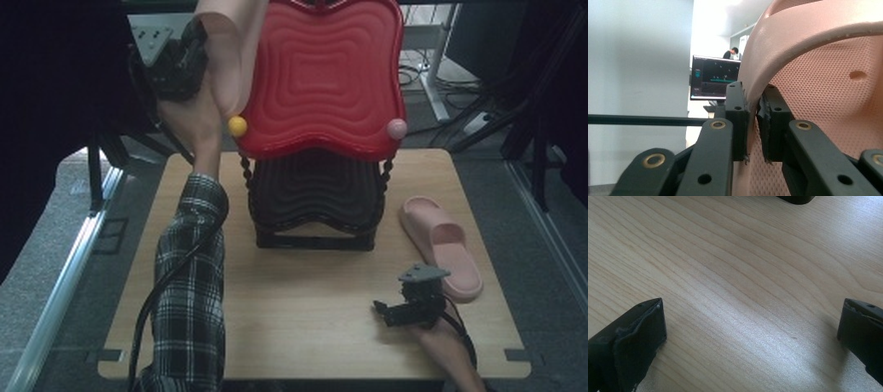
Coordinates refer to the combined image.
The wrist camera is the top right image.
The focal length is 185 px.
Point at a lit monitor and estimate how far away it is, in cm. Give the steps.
Position in the image: (712, 78)
Edge pixels: (712, 99), (716, 58)
Size in pixels = sqrt((716 - 712)^2 + (99 - 58)^2) = 41 px
Physical size ≈ 33.9 cm
Depth = focal length * physical size / size in pixels = 185 * 33.9 / 41 = 153.0 cm
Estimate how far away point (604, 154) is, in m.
1.40
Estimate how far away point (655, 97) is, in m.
1.42
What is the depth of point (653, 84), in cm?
139.2
